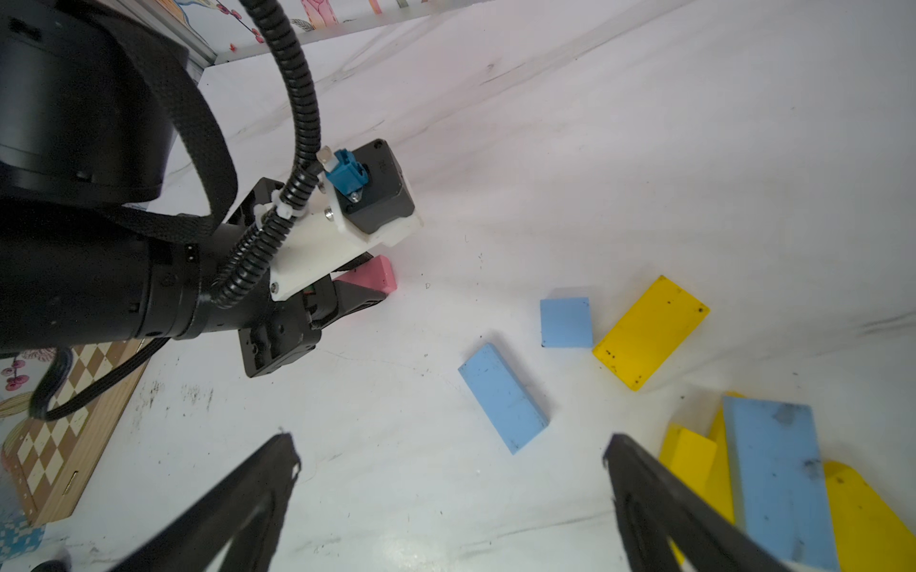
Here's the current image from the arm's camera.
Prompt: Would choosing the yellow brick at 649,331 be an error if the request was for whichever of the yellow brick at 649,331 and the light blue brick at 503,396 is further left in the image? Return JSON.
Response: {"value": "yes"}

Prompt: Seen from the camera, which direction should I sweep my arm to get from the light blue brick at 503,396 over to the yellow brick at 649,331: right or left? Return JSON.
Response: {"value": "right"}

